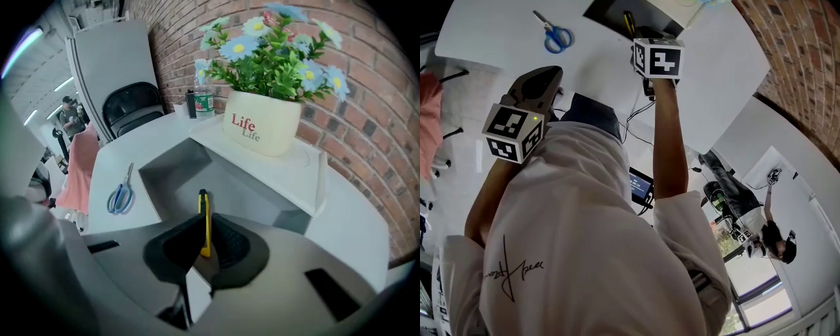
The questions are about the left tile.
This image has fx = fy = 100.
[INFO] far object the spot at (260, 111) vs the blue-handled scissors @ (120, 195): the blue-handled scissors @ (120, 195)
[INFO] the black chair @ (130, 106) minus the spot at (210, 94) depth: 232 mm
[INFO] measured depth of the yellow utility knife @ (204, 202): 153 mm
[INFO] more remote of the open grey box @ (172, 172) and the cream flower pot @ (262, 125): the open grey box
